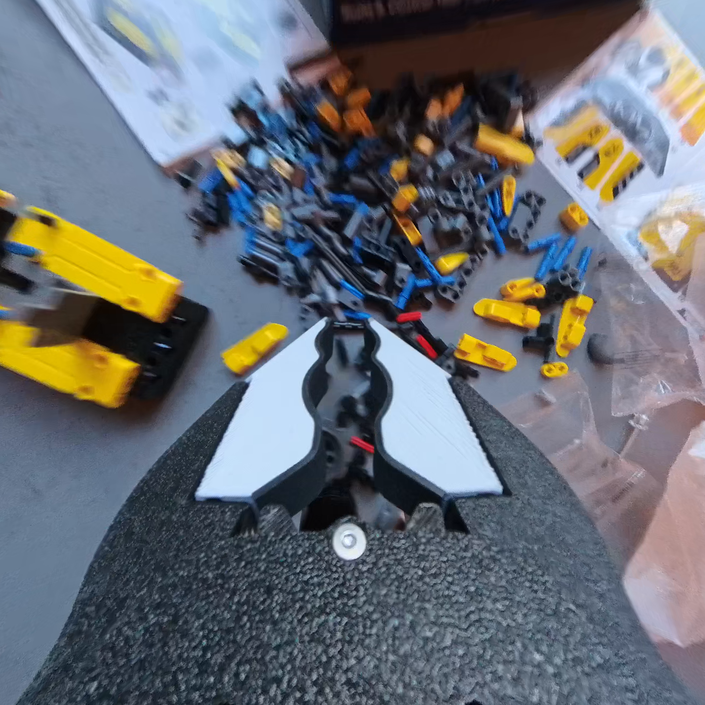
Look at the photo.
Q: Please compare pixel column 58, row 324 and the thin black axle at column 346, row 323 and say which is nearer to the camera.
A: pixel column 58, row 324
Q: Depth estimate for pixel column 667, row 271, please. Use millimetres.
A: 193 mm
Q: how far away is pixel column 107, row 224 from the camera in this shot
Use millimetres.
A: 171 mm
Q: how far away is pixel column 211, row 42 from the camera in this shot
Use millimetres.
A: 175 mm
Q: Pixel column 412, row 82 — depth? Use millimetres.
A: 179 mm
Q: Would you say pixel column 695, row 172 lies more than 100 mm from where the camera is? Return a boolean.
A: true
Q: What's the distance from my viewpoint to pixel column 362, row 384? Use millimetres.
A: 179 mm
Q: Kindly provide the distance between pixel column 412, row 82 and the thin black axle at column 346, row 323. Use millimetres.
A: 151 mm
